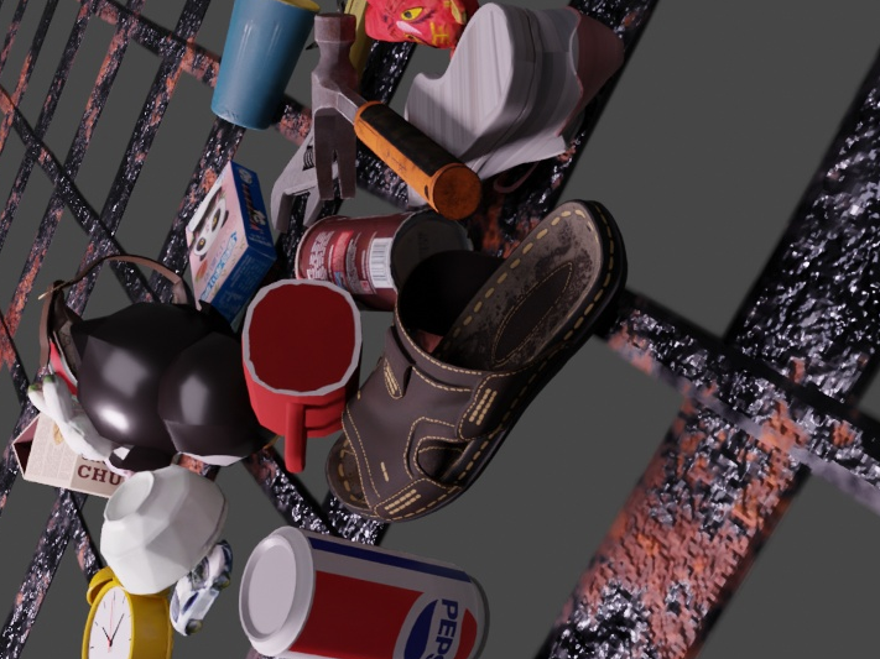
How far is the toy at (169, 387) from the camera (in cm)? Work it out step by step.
Endpoints: (71, 327), (270, 437)
Real size ≈ 18.2 cm
Size in pixels = √((270 − 71)² + (437 − 327)²) = 227 px
Focal length ≈ 1140 px
Depth = focal length × real size / size in pixels = 1140 × 18.2 / 227 = 91.4 cm
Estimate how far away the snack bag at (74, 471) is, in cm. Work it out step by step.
Endpoints: (19, 435), (108, 498)
Real size ≈ 11.0 cm
Size in pixels = √((108 − 19)² + (498 − 435)²) = 109 px
Depth = focal length × real size / size in pixels = 1140 × 11.0 / 109 = 115.0 cm
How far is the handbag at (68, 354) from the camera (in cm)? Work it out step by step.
Endpoints: (46, 373), (174, 271)
Real size ≈ 15.0 cm
Size in pixels = √((174 − 46)² + (373 − 271)²) = 164 px
Depth = focal length × real size / size in pixels = 1140 × 15.0 / 164 = 104.3 cm
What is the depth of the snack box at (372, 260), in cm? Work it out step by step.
Endpoints: (294, 260), (472, 249)
Real size ≈ 12.3 cm
Size in pixels = √((472 − 294)² + (260 − 249)²) = 178 px
Depth = focal length × real size / size in pixels = 1140 × 12.3 / 178 = 78.8 cm
